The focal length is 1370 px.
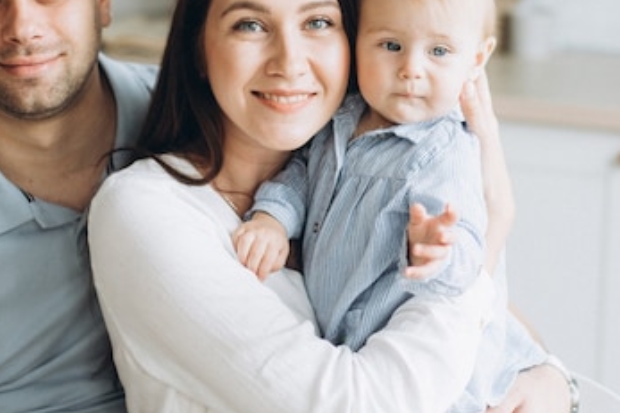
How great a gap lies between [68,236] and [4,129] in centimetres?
18

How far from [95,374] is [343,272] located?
468mm

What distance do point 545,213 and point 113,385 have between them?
4.77 feet

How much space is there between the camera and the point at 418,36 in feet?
5.51

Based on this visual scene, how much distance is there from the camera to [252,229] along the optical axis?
1.68 metres

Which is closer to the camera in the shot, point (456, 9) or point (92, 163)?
point (456, 9)

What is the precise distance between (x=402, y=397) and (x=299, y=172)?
380mm

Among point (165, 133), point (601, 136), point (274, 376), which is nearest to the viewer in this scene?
point (274, 376)

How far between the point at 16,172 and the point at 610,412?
0.89 meters

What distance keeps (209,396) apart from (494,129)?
0.56m

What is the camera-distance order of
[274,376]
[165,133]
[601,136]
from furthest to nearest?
[601,136] > [165,133] > [274,376]

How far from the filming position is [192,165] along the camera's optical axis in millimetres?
1766

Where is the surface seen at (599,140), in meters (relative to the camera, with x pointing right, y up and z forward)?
(0.64, 0.15, 3.06)

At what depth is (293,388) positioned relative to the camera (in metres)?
1.53

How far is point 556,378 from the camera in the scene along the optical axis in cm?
188

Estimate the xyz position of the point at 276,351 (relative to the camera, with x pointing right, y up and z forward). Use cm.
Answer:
(-4, -16, 154)

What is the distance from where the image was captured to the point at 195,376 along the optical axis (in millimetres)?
1601

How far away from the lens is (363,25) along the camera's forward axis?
1717 mm

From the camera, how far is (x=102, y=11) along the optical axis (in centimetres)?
203

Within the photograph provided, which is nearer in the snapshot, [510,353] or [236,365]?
[236,365]

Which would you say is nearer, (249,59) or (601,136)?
(249,59)

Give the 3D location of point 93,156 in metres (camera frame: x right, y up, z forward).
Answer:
(-0.32, 0.07, 2.03)

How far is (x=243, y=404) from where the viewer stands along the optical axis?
1557 mm
